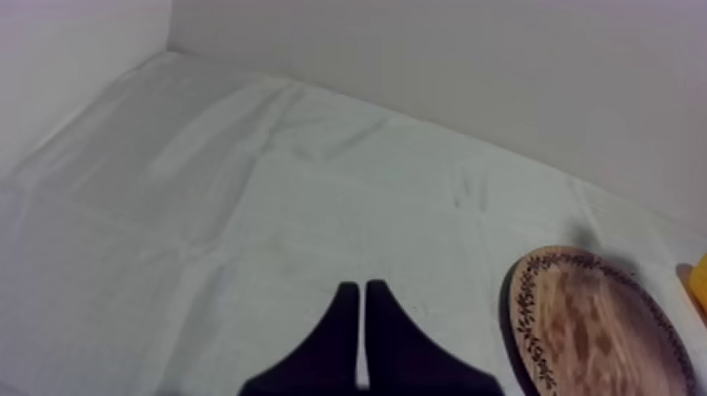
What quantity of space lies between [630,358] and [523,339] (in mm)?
142

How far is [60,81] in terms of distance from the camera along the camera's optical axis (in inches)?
15.85

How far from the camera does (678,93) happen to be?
0.50 m

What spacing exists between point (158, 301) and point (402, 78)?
18.81 inches

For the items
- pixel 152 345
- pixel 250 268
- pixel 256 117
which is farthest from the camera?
pixel 256 117

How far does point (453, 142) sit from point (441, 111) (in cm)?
6.0

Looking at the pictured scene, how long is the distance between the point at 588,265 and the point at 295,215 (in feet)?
1.16

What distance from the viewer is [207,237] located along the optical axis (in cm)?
35.7

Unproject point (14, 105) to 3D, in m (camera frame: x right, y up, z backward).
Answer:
(-0.389, 0.110, -0.336)

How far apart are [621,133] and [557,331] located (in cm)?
43.0

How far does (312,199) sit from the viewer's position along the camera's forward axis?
42.9 centimetres

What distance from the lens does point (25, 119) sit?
1.185 ft

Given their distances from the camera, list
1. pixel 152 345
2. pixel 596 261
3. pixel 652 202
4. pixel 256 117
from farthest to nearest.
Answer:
pixel 652 202 > pixel 256 117 > pixel 596 261 > pixel 152 345

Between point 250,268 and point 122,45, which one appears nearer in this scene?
point 250,268

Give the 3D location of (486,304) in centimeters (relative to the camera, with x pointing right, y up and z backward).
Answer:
(12.6, -9.8, -36.3)

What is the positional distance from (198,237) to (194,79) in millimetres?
323

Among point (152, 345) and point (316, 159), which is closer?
point (152, 345)

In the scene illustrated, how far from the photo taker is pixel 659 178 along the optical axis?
606mm

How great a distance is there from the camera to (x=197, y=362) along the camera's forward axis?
0.26m

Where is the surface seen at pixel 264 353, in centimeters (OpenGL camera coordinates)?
(-6.5, -11.2, -28.1)

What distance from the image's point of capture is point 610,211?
581mm

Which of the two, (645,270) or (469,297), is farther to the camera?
(645,270)

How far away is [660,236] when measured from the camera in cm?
57.4
